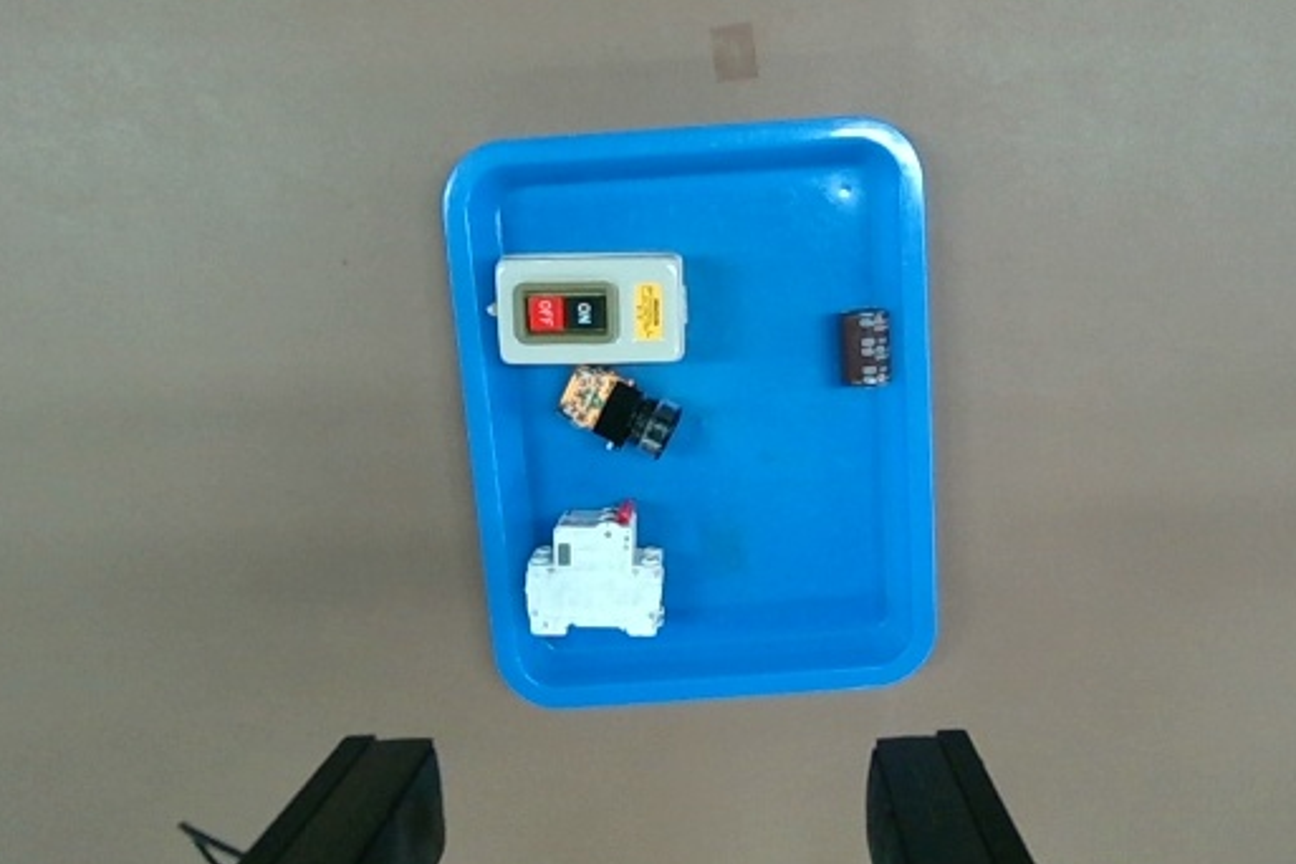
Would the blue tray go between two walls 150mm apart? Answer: Nope.
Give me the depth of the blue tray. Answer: About 592mm.
